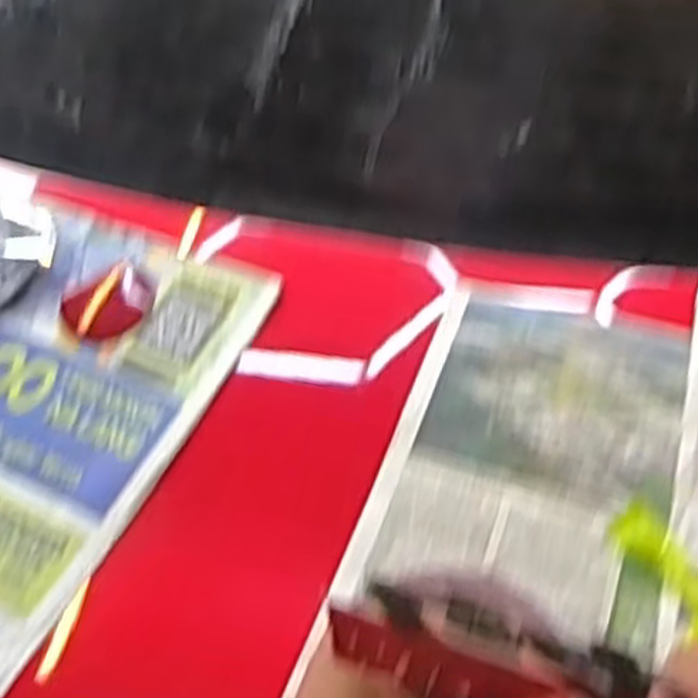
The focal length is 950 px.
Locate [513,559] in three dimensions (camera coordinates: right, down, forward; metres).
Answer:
(0.083, 0.104, 0.487)

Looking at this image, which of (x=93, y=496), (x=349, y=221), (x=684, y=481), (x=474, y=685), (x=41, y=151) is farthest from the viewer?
(x=41, y=151)

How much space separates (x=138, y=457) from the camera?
21.89 inches

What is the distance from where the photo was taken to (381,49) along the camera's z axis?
640mm

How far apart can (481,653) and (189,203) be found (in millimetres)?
408

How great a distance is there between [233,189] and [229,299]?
0.096 metres

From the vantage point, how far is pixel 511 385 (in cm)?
53.7

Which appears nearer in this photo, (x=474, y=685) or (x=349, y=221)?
(x=474, y=685)

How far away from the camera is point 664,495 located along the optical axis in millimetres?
489

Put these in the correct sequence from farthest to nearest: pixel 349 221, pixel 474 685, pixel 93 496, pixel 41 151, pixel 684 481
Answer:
pixel 41 151 → pixel 349 221 → pixel 93 496 → pixel 684 481 → pixel 474 685

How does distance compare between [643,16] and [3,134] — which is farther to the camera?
[3,134]

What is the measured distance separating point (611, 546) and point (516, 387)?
10.1cm

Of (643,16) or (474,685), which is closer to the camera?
(474,685)

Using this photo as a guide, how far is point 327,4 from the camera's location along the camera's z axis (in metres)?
0.658

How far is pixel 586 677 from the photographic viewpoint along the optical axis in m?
0.343

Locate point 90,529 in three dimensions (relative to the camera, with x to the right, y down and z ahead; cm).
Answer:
(-13.6, 9.4, 53.7)

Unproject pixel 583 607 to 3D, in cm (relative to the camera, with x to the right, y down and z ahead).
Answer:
(11.4, 12.3, 46.9)

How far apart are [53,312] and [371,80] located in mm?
258

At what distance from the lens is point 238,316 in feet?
1.953

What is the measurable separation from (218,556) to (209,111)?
0.441 metres

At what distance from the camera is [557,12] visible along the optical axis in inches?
23.71

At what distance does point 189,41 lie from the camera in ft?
2.247

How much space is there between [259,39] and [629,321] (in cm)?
33.5
